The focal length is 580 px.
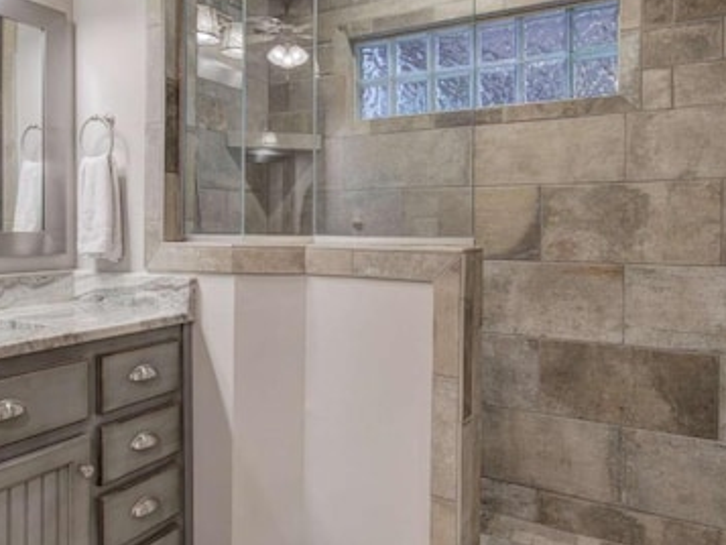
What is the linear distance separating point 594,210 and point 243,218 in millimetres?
1474

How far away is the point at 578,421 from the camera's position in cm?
257

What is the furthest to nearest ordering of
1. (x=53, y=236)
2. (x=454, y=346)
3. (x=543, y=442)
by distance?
(x=543, y=442) → (x=53, y=236) → (x=454, y=346)

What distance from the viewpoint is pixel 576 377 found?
2564 mm

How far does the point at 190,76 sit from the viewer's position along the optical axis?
2143mm

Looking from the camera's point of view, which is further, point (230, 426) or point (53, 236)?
point (53, 236)

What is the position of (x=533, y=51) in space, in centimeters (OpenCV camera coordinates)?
(77, -101, 259)

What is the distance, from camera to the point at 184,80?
2.11 m

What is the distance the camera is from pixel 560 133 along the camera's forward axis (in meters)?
2.51

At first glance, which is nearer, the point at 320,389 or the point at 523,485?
the point at 320,389

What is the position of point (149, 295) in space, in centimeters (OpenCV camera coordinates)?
(-74, 8, 198)

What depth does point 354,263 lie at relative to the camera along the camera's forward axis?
171 centimetres

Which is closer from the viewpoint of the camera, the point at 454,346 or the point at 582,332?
the point at 454,346

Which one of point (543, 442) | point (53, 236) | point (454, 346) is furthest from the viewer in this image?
point (543, 442)

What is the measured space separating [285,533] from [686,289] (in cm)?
177

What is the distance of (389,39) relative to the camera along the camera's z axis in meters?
2.53

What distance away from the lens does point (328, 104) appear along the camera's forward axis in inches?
100

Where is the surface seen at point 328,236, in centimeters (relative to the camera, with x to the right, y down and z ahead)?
(-13, -13, 208)

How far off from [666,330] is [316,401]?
1.49 metres

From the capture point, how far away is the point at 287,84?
2491mm

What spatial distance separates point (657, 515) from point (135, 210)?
2.39 metres

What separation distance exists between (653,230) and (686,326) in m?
0.40

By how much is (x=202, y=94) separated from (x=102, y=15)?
478 millimetres
